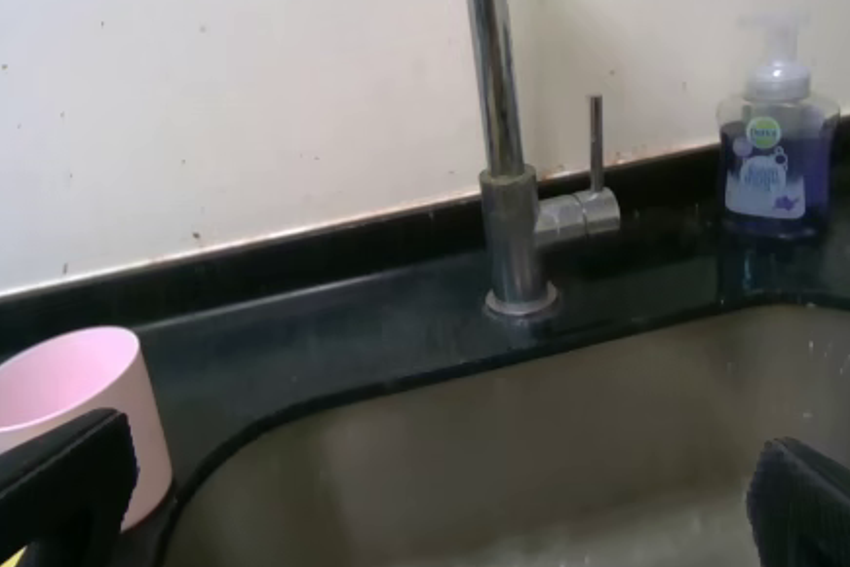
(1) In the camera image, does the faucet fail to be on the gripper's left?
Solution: yes
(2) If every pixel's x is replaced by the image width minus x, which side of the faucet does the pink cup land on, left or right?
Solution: right
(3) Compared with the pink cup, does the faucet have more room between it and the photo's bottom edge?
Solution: yes
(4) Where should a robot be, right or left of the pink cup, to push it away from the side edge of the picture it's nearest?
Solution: left
